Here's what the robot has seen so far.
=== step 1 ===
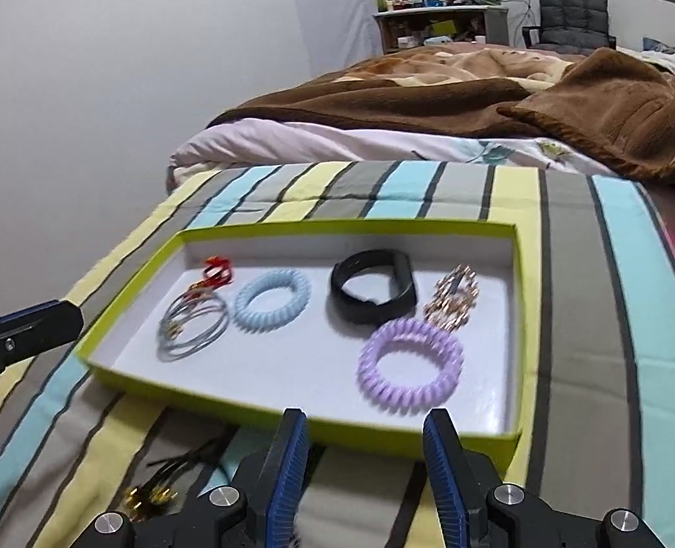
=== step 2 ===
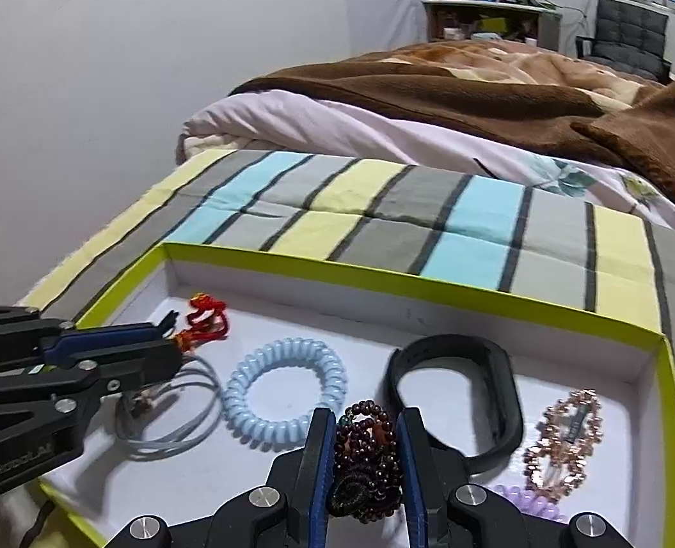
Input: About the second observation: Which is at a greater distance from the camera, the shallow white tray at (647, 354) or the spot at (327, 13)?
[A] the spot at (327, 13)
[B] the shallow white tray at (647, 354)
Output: [A] the spot at (327, 13)
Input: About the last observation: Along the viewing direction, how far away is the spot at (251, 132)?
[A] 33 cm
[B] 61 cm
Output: [B] 61 cm
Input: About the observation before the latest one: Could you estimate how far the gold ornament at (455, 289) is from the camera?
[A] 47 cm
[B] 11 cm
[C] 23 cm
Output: [C] 23 cm
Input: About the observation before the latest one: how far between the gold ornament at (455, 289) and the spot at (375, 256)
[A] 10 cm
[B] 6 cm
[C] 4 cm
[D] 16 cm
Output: [B] 6 cm
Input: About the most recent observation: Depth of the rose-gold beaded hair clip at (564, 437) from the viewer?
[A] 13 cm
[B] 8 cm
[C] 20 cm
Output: [A] 13 cm
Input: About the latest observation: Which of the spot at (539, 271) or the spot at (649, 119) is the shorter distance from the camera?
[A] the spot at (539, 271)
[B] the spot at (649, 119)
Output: [A] the spot at (539, 271)
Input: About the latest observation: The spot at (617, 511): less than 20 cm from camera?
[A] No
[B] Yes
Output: [B] Yes
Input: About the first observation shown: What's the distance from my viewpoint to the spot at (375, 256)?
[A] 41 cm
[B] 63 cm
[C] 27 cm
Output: [C] 27 cm
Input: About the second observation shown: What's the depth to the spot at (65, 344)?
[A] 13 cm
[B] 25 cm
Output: [A] 13 cm
